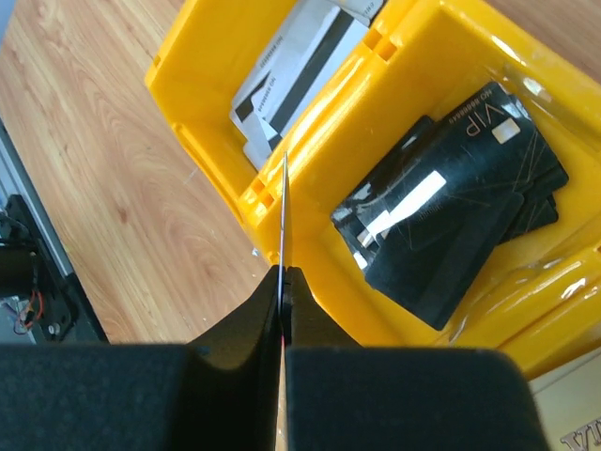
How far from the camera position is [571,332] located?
137mm

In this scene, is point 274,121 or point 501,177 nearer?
point 501,177

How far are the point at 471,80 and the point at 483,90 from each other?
0.010 m

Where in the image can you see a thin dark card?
[284, 211]

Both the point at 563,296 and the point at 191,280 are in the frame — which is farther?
the point at 191,280

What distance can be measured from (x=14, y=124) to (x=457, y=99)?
1.824 feet

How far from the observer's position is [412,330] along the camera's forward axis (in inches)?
9.46

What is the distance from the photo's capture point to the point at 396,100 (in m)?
0.192

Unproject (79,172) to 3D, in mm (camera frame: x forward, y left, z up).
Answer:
(445, 244, 59)

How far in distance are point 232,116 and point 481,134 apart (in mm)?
179

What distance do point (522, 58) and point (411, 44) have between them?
43mm

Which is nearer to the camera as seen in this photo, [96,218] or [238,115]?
[238,115]

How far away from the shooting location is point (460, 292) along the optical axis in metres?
0.218

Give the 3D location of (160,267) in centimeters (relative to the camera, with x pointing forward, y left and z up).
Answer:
(37.8, 13.1, -3.9)

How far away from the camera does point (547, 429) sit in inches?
7.91

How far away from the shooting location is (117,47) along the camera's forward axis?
1.302ft

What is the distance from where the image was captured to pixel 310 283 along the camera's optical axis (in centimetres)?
23.5

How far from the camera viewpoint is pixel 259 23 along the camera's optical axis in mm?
263
